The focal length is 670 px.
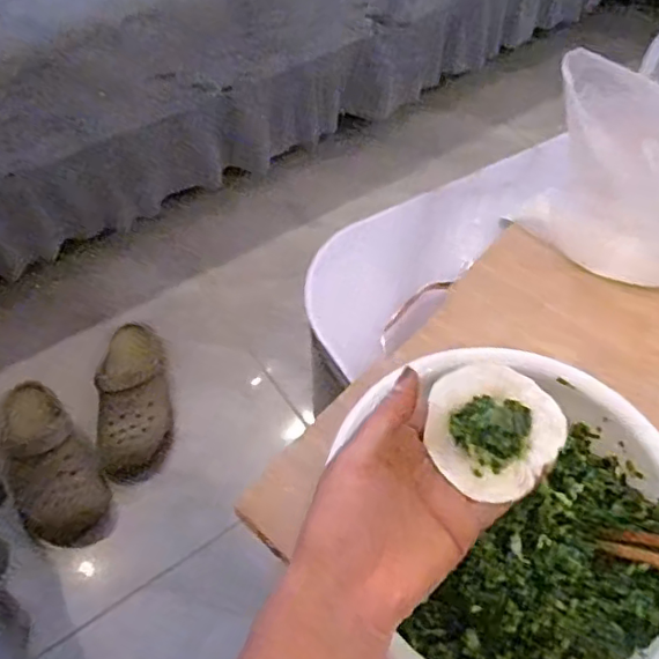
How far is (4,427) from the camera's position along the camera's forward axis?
1.021 m

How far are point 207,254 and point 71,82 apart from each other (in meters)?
0.459

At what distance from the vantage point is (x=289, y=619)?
0.304m

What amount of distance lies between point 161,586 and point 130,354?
0.363 m

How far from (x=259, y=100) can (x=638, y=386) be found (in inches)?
37.68

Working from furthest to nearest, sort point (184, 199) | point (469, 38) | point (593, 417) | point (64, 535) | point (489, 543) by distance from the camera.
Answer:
point (469, 38), point (184, 199), point (64, 535), point (593, 417), point (489, 543)

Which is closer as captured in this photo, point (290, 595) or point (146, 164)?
point (290, 595)

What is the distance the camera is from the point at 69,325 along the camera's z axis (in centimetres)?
132.8

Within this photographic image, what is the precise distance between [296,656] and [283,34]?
3.734ft

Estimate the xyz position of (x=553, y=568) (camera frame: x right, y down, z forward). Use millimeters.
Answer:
(127, 135, 387)

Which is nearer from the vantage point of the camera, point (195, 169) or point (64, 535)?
point (64, 535)

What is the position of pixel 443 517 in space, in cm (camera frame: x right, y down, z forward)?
(5.7, 9.4, 34.1)

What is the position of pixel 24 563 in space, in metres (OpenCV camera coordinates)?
(-0.418, 0.320, 0.938)

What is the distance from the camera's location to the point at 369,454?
1.056ft

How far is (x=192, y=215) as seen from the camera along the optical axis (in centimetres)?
133.6

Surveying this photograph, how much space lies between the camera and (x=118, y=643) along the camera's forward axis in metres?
0.928

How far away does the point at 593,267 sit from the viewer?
595 mm

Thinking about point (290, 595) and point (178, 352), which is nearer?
point (290, 595)

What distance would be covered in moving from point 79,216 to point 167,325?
255mm

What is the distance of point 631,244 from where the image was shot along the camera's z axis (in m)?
0.554

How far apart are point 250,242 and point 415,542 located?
117.9 centimetres

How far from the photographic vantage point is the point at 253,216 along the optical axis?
1424mm

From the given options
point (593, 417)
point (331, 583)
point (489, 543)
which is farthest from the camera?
point (593, 417)
